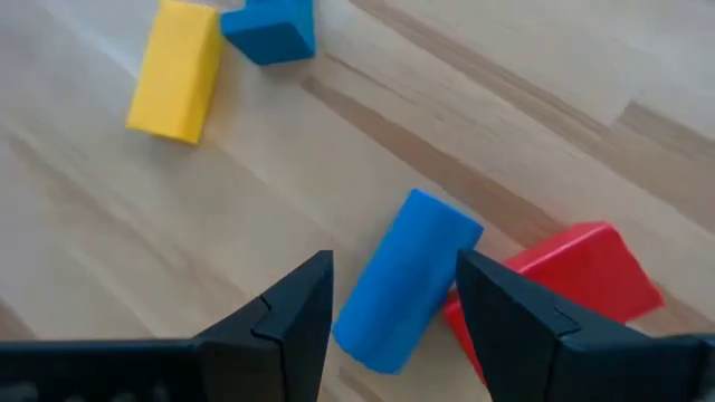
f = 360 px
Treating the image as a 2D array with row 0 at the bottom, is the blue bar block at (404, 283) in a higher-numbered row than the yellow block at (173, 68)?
no
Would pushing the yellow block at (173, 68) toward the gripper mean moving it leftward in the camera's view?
no
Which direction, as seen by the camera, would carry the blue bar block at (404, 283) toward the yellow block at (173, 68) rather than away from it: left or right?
left
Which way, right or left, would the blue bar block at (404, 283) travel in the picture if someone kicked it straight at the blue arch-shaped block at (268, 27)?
left
